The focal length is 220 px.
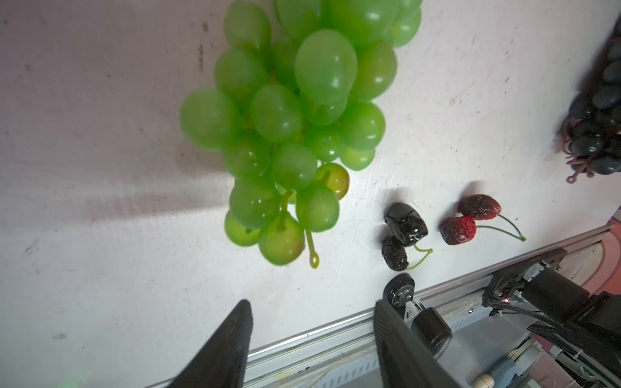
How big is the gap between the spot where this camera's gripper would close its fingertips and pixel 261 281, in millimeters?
81

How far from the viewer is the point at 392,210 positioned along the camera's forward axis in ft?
0.572

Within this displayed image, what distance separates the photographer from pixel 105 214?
10.8cm

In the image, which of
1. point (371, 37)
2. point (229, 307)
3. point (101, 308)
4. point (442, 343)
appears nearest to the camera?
point (371, 37)

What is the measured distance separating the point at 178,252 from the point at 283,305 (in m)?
0.097

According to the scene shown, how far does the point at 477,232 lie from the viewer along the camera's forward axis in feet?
0.848

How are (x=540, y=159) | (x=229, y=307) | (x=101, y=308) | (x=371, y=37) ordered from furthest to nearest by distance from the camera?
(x=540, y=159) → (x=229, y=307) → (x=101, y=308) → (x=371, y=37)

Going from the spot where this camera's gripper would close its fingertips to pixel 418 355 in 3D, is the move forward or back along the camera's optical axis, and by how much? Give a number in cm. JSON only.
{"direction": "back", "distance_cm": 3.0}

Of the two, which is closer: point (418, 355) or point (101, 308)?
point (418, 355)

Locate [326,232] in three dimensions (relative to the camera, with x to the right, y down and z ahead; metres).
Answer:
(0.012, 0.030, 0.168)

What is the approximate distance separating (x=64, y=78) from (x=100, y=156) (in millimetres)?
29

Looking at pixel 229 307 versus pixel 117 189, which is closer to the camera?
pixel 117 189

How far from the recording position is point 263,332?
0.191 metres

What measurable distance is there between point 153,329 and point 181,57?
160 millimetres

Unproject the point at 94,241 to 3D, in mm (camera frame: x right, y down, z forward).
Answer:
(-111, 24, 111)

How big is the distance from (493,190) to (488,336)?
418 mm

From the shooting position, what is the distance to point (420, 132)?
0.159 m

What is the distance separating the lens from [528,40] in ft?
0.525

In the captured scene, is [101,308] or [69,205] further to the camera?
[101,308]

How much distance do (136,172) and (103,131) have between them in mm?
20

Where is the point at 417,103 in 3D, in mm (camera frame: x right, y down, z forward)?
(72, -55, 148)

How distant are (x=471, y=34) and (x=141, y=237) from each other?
0.230 meters

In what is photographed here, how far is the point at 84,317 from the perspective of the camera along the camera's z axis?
0.413 feet

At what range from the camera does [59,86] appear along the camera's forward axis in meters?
0.083

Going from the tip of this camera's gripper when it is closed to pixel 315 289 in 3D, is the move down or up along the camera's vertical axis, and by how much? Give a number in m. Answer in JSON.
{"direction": "down", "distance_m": 0.031}

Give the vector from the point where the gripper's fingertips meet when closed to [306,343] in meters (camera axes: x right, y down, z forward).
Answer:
(-0.005, 0.097, 0.131)

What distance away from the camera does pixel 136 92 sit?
0.092m
